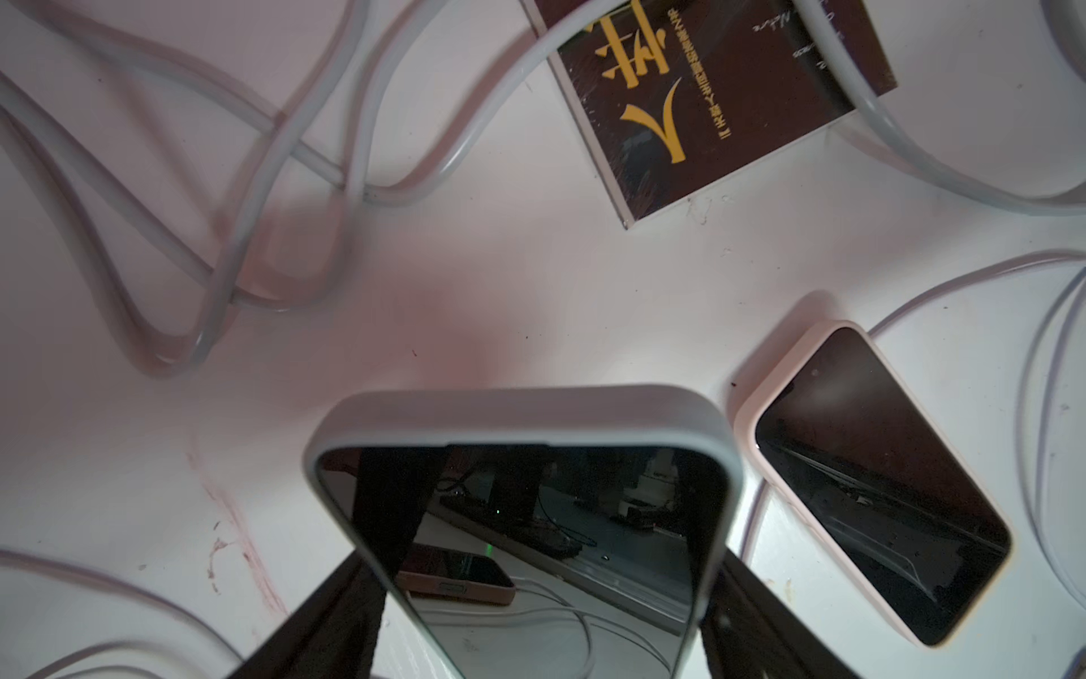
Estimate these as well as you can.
1. How much distance lies between the book at column 696, row 83 and the phone at column 835, row 432, point to point, in mm? Reply in plain English.
approx 158 millimetres
2. how long the phone at column 835, row 432 in real life
Use mm. Reply in plain English.
around 150 millimetres
3. How broad is the phone at column 835, row 432, in mm? Reply in plain English.
Maybe 76 millimetres.
